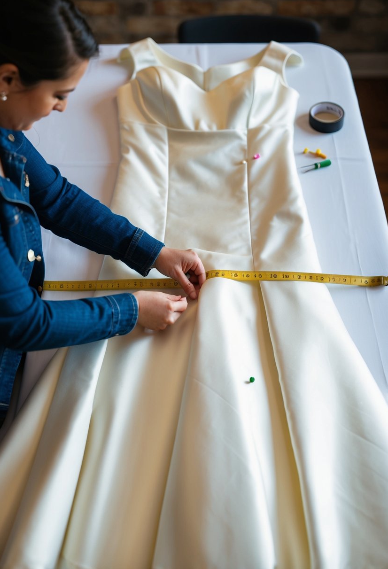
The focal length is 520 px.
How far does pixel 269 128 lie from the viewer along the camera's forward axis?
180 cm

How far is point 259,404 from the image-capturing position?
1221 mm

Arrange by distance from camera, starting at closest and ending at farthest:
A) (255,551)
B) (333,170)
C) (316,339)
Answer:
(255,551) → (316,339) → (333,170)

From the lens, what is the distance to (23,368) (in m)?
1.38

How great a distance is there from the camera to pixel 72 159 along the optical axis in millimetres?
1877

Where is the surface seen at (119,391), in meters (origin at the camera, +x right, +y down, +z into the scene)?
(-0.18, 0.25, 1.25)

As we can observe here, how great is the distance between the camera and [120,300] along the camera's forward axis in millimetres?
1292

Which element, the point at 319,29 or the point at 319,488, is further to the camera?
the point at 319,29

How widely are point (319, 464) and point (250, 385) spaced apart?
9.5 inches

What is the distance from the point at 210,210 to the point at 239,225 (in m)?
0.12

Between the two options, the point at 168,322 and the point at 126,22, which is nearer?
the point at 168,322

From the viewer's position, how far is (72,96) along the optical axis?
6.82ft

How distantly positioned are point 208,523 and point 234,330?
0.47 meters

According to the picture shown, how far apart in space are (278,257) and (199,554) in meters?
0.79

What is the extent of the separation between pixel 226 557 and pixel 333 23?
3.43m

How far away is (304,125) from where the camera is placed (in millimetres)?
1934

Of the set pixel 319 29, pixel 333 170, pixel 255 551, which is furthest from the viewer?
pixel 319 29

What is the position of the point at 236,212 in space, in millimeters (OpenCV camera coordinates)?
(133, -223, 1615)

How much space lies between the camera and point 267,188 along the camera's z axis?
1.65 meters

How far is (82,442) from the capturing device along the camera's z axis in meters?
1.14

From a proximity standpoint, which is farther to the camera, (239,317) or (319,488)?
(239,317)

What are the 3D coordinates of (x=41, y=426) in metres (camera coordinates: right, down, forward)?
(-0.35, 0.32, 1.19)

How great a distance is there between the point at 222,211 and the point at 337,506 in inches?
35.5
